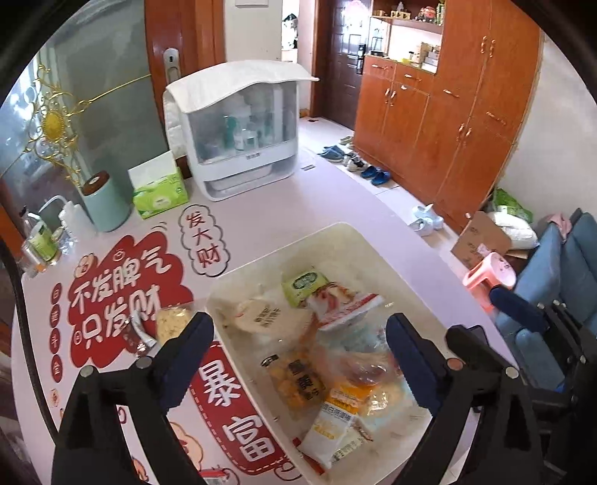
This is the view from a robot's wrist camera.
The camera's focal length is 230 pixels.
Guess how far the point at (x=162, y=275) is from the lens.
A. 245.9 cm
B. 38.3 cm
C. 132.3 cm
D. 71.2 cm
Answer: B. 38.3 cm
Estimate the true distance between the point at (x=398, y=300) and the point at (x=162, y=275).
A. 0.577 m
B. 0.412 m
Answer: B. 0.412 m
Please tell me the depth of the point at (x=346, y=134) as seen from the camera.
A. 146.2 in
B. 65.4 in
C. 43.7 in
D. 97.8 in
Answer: D. 97.8 in
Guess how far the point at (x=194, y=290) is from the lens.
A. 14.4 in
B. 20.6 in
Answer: A. 14.4 in
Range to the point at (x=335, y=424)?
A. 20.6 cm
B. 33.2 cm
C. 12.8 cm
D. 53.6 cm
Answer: A. 20.6 cm
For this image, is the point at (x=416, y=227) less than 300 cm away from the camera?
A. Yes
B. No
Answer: A. Yes
